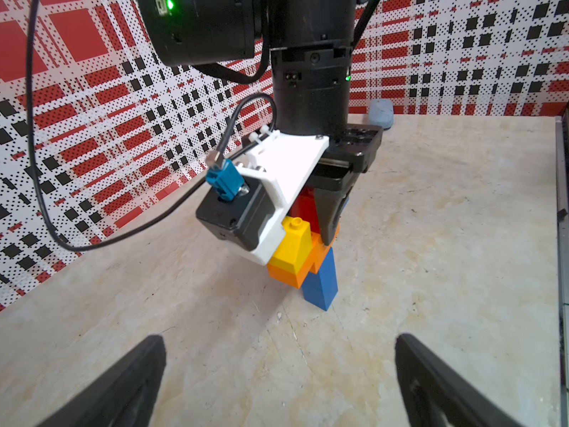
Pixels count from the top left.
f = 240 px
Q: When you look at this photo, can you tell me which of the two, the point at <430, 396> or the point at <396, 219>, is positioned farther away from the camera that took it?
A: the point at <396, 219>
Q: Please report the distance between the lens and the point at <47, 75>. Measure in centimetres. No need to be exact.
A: roughly 43 centimeters
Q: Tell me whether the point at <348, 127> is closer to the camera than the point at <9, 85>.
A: yes
